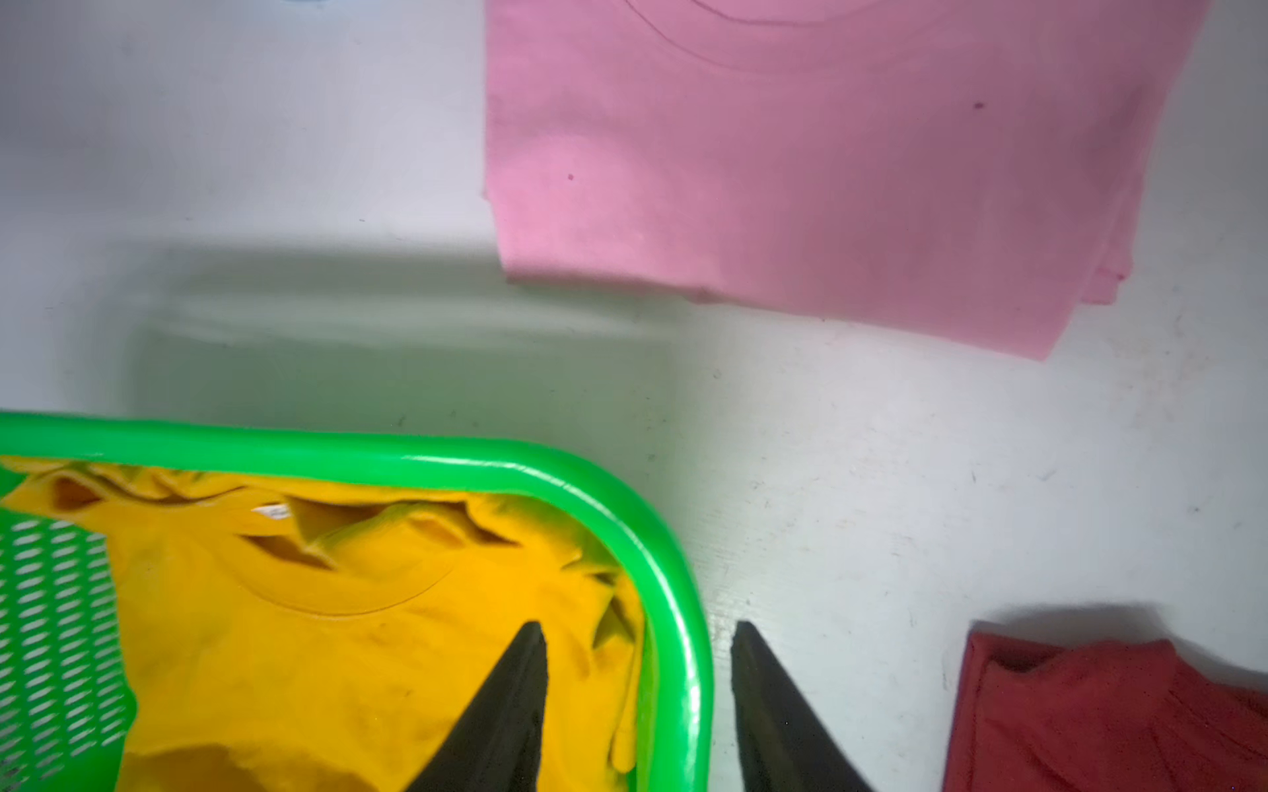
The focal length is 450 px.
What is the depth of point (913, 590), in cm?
20.5
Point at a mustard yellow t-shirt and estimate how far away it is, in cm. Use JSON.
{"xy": [323, 612], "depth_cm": 22.8}
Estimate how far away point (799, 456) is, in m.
0.208
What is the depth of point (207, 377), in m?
0.255
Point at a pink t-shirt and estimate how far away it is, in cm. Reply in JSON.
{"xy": [882, 160], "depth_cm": 18.4}
